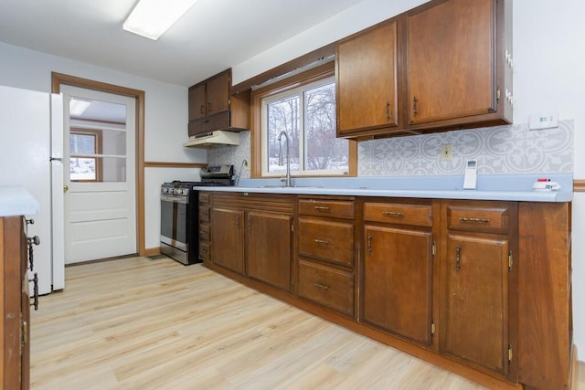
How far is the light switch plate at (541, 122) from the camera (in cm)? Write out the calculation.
Edge pixels: (528, 122), (559, 120)
Physical span ≈ 16.8 cm
Span in pixels = √((559 - 528)² + (122 - 120)²) = 31 px
Focal length ≈ 310 px
Depth = focal length × physical span / span in pixels = 310 × 16.8 / 31 = 168.0 cm
